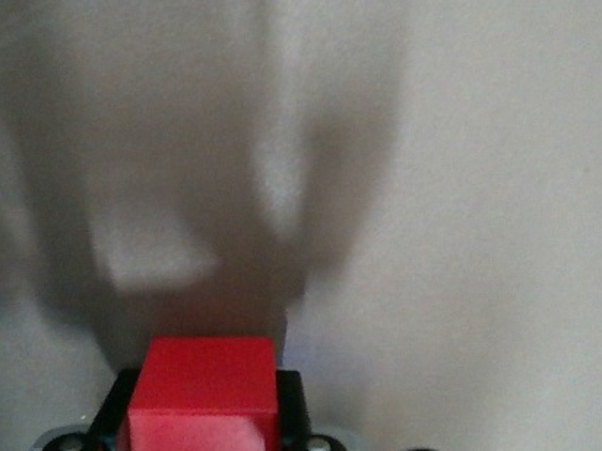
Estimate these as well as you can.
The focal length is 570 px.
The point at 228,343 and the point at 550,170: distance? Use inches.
3.8 inches
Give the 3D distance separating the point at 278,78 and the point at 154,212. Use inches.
1.9 inches
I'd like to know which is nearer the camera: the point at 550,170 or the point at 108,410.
the point at 108,410
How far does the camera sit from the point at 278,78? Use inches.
5.1 inches
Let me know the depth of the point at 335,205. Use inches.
5.9 inches
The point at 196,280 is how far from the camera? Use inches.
6.1 inches
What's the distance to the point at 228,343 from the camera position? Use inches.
6.2 inches
